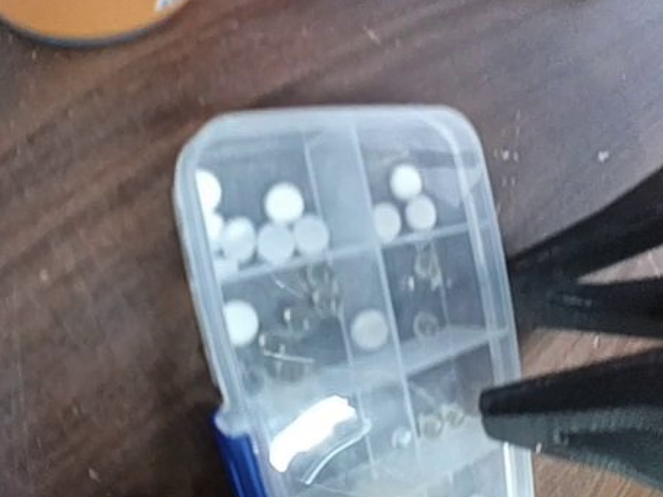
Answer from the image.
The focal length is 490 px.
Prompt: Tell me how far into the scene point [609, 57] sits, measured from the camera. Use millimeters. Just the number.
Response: 186

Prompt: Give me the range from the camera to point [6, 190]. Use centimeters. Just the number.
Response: 7.8

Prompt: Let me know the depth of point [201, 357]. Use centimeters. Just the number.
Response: 9.2

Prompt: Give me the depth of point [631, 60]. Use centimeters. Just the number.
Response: 19.8

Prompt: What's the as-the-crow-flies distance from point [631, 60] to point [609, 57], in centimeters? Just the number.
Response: 2.6

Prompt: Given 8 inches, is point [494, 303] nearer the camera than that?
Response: yes

